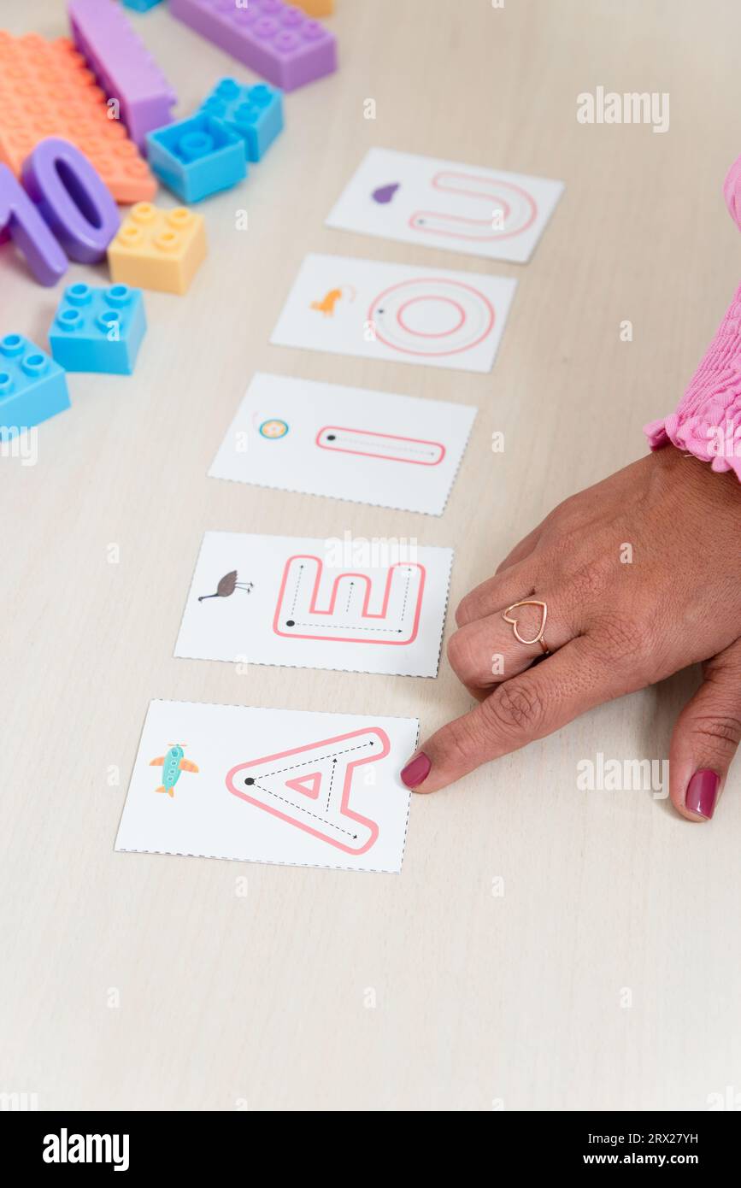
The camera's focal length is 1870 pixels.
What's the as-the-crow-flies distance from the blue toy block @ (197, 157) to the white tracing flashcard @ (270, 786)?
30.0 cm

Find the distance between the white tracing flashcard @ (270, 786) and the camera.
60.2 cm

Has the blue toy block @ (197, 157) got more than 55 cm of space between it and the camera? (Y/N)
Y

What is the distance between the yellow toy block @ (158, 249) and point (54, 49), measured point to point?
14.1 cm

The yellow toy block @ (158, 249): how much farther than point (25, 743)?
12.5 cm

